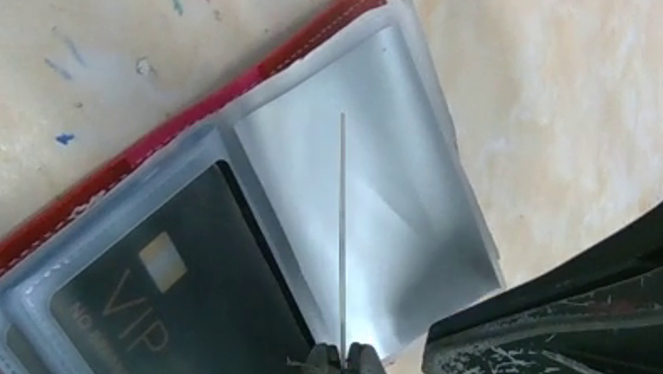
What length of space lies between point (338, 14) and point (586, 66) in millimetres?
181

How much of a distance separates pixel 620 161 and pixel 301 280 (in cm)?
25.2

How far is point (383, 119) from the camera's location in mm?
204

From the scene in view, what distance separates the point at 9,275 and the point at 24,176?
0.071 feet

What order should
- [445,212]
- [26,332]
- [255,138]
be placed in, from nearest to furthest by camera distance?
[26,332] < [255,138] < [445,212]

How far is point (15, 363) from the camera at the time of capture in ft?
0.443

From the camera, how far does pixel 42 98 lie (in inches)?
5.92

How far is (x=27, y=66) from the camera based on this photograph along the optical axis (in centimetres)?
14.8

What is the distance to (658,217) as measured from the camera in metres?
0.183

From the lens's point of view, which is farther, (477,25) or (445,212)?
(477,25)

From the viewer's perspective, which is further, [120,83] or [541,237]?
[541,237]

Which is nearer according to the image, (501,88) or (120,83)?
(120,83)

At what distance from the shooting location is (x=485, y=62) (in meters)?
0.280

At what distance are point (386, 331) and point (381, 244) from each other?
0.028 meters

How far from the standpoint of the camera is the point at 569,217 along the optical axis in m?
0.341

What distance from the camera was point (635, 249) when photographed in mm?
182

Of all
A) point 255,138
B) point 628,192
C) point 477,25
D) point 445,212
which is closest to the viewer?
point 255,138

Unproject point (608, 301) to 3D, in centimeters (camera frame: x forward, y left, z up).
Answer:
(17.5, -6.8, -2.8)

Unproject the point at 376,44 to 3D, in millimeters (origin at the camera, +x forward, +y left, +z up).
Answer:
(201, -12, 38)

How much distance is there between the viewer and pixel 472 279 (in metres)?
0.227

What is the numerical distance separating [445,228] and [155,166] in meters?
0.094

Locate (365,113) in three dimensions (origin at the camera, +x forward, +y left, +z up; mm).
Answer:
(201, -9, 20)
